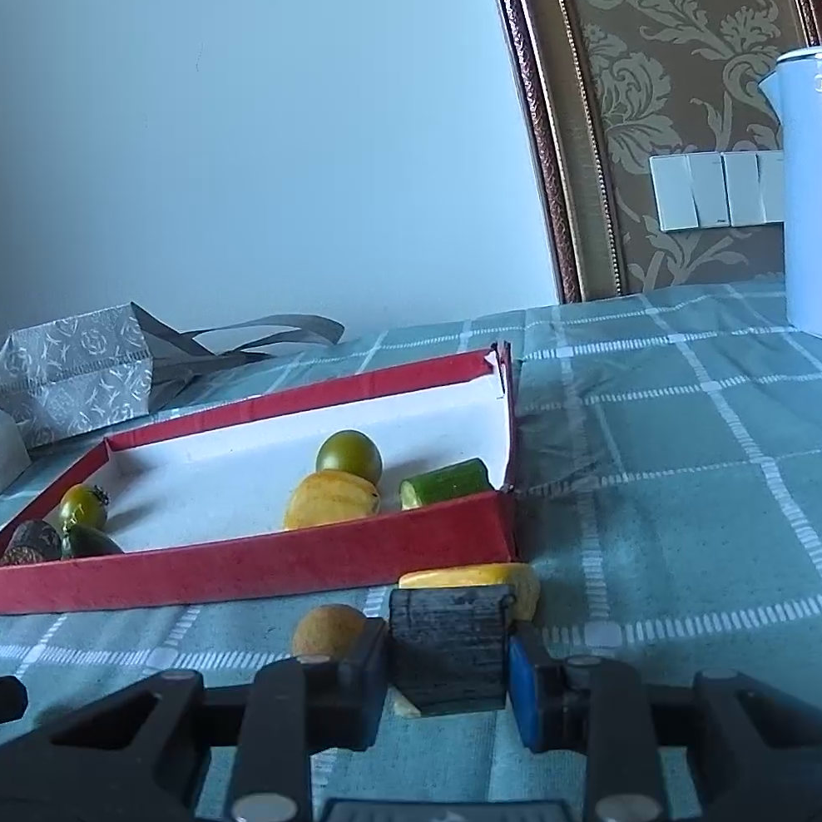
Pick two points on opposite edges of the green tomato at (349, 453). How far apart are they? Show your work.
Real span ~ 3.2 cm
Edge pixels: (321, 446), (381, 462)
Span in pixels = sqrt((381 - 321)**2 + (462 - 446)**2) = 62 px
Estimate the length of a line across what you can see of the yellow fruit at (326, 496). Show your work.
Real span ~ 4.2 cm
Edge pixels: (287, 503), (375, 488)
Span in pixels = sqrt((375 - 287)**2 + (503 - 488)**2) = 89 px
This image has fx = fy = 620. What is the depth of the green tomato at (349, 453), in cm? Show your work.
Depth = focal length * real span / span in pixels = 620 * 3.2 / 62 = 32.0 cm
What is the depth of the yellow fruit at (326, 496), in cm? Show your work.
Depth = focal length * real span / span in pixels = 620 * 4.2 / 89 = 29.3 cm
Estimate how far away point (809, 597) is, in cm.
19.2
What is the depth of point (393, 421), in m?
0.405
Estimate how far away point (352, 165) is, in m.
0.715
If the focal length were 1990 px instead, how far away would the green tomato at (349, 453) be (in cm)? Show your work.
Depth = focal length * real span / span in pixels = 1990 * 3.2 / 62 = 102.7 cm
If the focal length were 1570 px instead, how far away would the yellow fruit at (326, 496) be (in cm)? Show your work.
Depth = focal length * real span / span in pixels = 1570 * 4.2 / 89 = 74.1 cm
